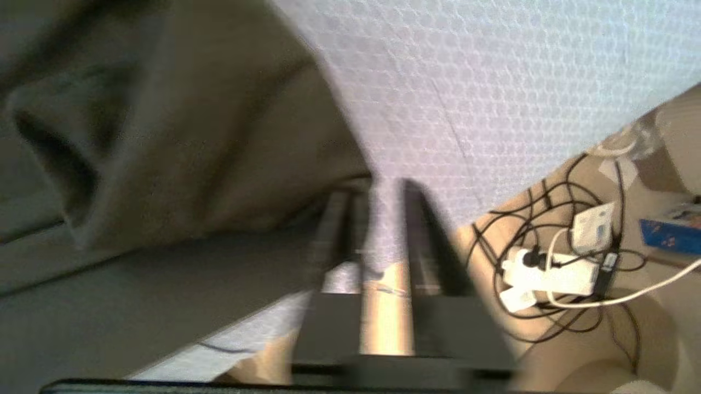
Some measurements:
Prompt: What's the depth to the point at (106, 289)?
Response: approximately 16.7 centimetres

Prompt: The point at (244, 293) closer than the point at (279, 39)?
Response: no

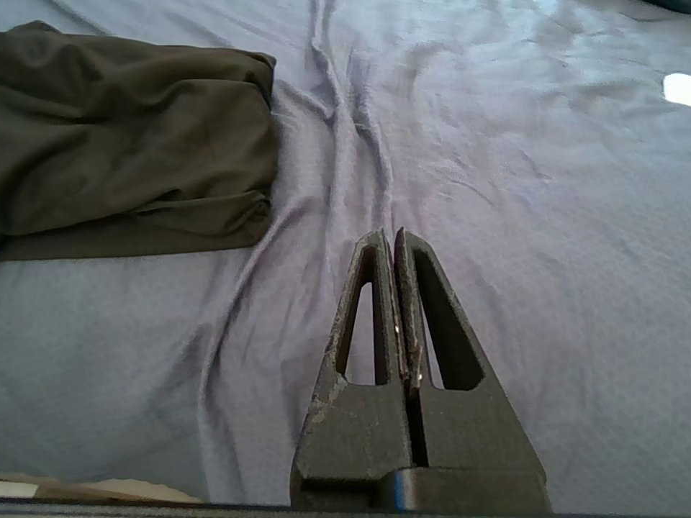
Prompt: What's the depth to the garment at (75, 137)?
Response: approximately 30.6 centimetres

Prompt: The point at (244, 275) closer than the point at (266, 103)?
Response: yes

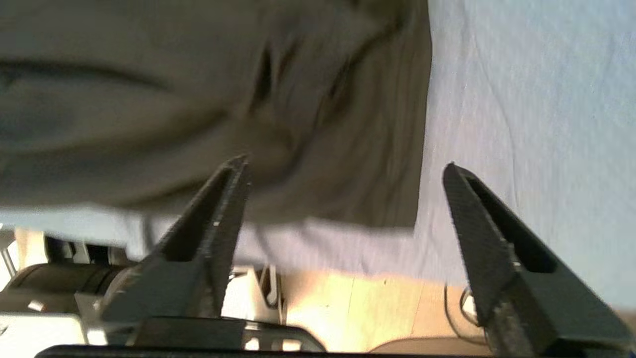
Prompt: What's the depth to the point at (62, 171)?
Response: approximately 20.2 centimetres

